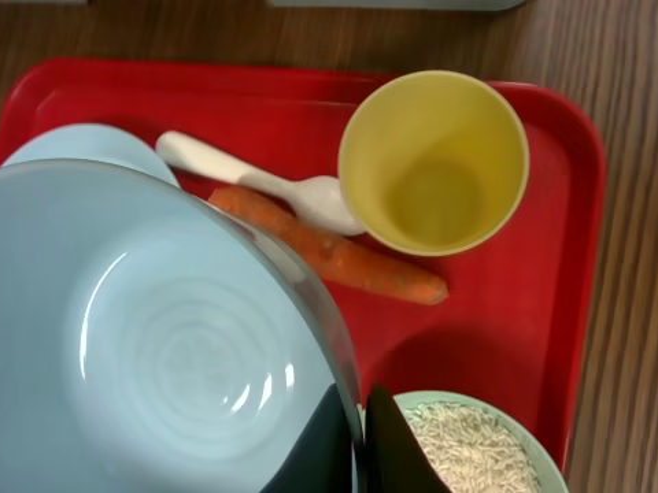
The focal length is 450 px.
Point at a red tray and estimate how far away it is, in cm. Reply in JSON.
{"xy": [488, 347], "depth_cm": 24.9}
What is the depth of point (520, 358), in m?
0.244
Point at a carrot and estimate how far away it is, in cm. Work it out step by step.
Location: (342, 260)
Edges: (210, 199), (438, 303)
Span in the image = √((438 − 210)² + (303 − 199)²) = 251 px
True span ≈ 14.1 cm
Depth = focal length × true span ÷ span in the image = 450 × 14.1 ÷ 251 = 25.3 cm
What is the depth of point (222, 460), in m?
0.135
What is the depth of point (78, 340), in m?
0.131
